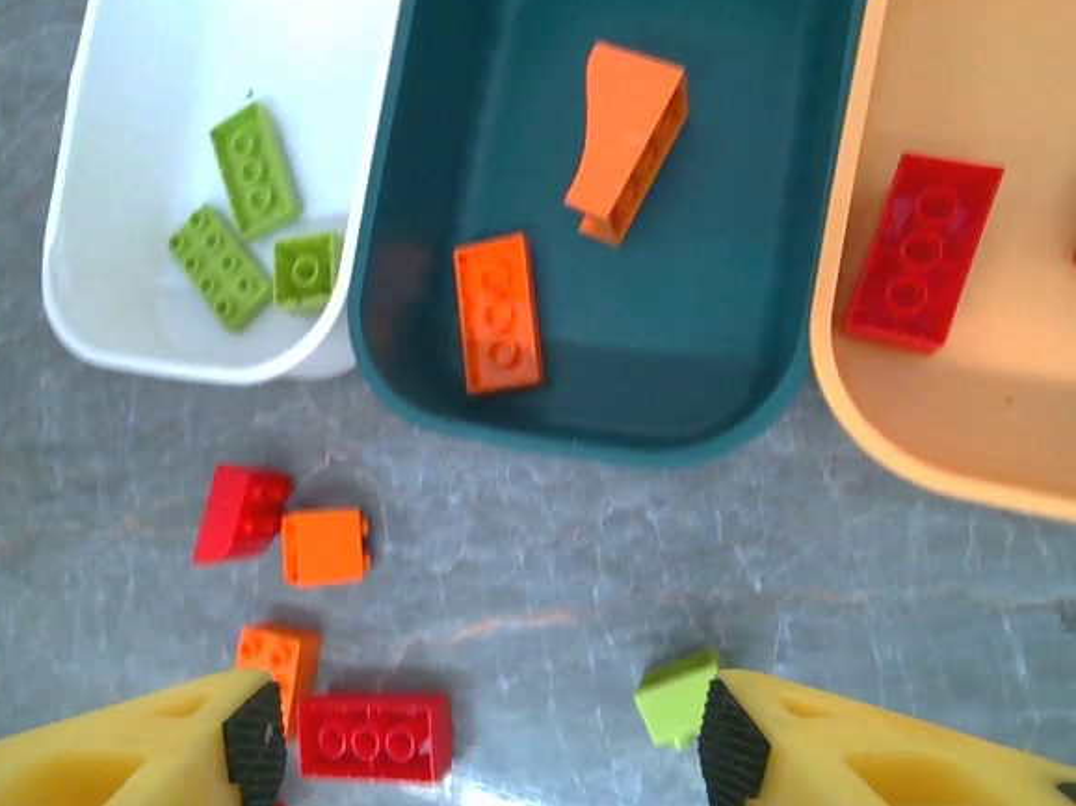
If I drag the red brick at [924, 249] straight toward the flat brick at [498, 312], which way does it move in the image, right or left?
left
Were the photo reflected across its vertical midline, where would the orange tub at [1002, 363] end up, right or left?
left
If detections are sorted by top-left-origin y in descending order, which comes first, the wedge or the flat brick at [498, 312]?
the flat brick
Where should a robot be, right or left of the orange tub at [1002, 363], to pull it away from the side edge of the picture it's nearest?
left
